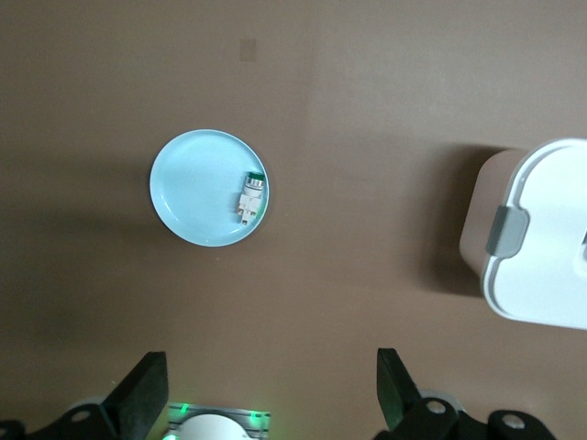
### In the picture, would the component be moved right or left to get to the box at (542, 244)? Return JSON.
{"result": "right"}

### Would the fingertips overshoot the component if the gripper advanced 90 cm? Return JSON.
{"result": true}

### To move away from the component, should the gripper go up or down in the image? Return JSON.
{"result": "down"}

